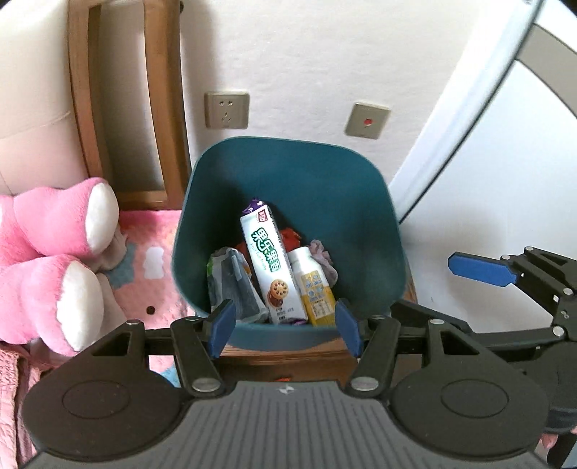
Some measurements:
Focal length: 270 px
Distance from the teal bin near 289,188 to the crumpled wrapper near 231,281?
15.0 cm
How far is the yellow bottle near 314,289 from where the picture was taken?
37.3 cm
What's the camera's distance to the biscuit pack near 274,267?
34.1 cm
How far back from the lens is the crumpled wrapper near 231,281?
34.5 cm
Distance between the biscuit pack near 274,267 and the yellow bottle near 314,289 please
7.1 cm
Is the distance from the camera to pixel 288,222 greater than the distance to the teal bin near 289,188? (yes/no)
Yes
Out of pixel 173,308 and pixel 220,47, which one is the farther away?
Pixel 173,308
